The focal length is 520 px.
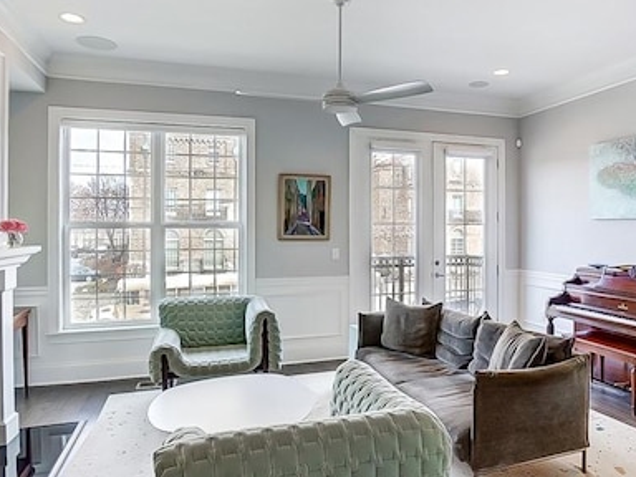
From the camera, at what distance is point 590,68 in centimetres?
465

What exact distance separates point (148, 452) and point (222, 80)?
11.1ft

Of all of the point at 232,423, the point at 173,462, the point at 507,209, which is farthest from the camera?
the point at 507,209

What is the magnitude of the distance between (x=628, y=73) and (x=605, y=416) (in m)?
2.99

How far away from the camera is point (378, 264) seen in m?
5.60

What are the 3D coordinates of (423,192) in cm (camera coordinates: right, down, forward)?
(119, -51, 570)

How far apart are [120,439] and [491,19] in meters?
3.83

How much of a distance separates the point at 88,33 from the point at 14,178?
1.46 meters

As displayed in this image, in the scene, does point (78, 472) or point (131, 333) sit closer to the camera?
point (78, 472)

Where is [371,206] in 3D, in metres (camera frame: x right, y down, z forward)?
(0.60, -0.35, 5.57)

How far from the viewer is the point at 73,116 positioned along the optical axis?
4917 millimetres

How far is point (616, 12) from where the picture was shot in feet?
11.2

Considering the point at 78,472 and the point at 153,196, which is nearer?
the point at 78,472

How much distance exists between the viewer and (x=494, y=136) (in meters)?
5.94

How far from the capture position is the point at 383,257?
5623 millimetres

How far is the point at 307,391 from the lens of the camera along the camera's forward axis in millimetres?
3205

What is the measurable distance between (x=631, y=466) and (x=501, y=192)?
3646 mm

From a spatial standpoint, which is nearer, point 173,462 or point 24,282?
point 173,462

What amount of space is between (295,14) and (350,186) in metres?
2.12

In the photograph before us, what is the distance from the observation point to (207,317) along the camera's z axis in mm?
4456

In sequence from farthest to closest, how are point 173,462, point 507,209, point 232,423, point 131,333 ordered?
point 507,209 > point 131,333 > point 232,423 > point 173,462

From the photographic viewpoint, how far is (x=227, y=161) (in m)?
5.33

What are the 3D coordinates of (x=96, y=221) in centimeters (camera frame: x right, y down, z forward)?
(-201, -16, 505)
